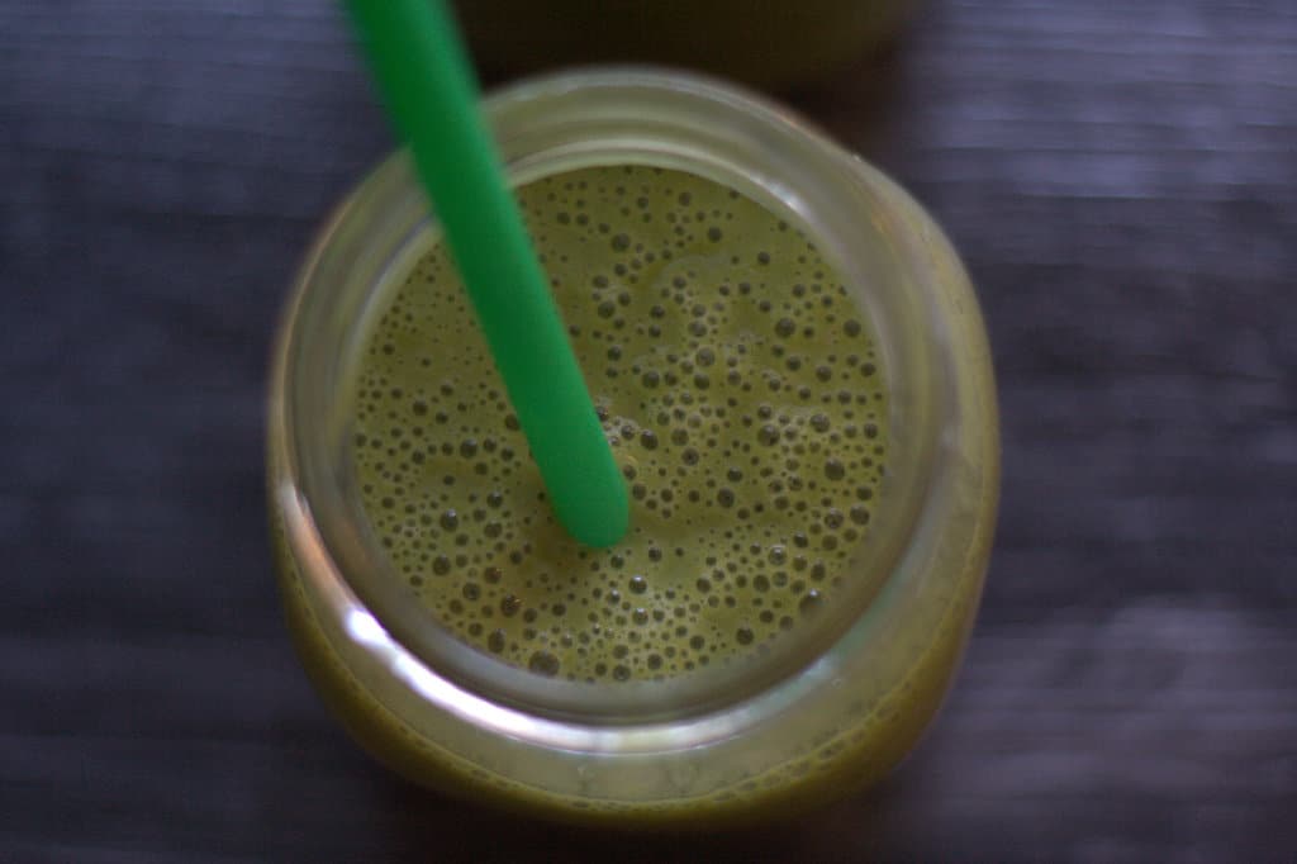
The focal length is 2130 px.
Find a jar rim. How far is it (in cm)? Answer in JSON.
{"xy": [390, 597], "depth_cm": 22.0}
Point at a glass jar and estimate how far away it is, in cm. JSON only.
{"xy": [694, 717], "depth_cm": 21.6}
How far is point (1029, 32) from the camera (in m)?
0.299
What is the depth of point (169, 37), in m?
0.303
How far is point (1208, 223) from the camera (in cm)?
29.1
